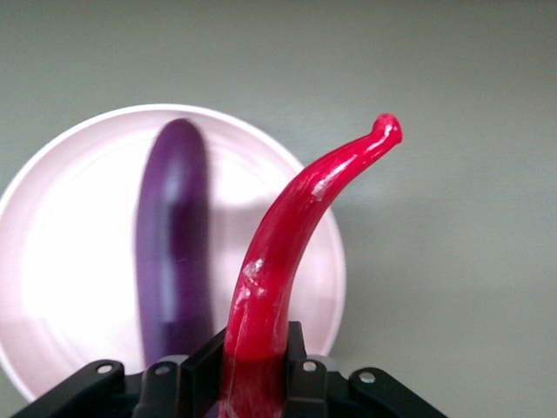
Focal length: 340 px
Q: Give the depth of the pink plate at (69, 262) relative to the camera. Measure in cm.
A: 19.9
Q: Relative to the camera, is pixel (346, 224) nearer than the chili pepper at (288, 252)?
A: nope
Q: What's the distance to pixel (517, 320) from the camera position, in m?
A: 0.224
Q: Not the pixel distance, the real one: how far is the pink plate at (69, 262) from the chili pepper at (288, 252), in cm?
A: 15.5
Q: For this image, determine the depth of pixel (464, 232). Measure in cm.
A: 22.0
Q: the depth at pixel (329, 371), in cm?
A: 11.9
